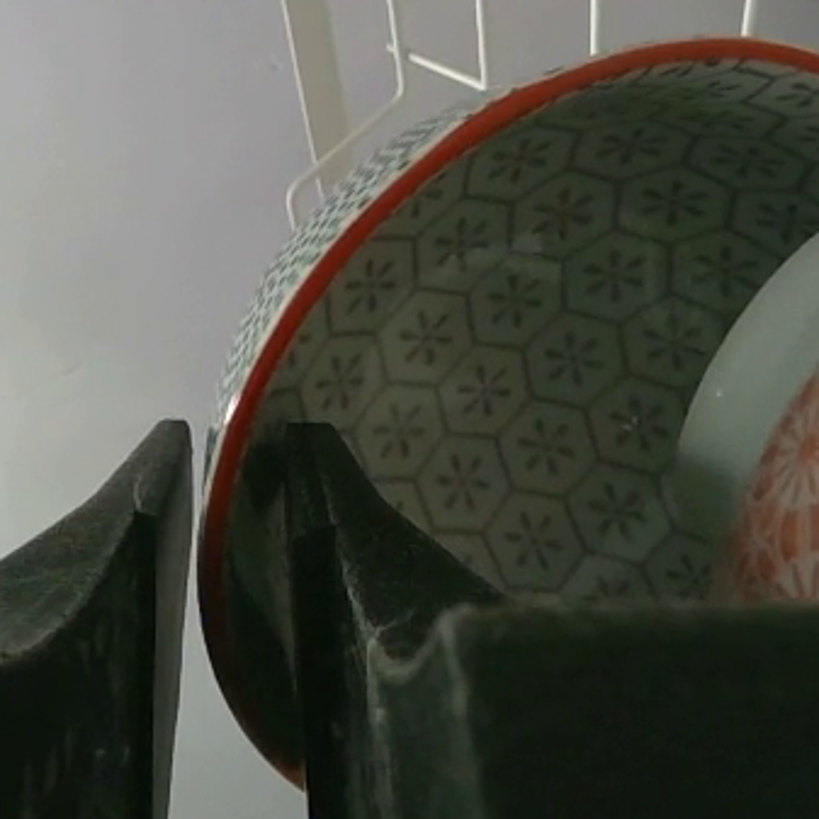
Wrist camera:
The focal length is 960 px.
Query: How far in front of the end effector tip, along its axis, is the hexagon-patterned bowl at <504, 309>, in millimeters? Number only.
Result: 20
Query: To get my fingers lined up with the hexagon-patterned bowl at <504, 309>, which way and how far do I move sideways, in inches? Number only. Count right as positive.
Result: 1.7
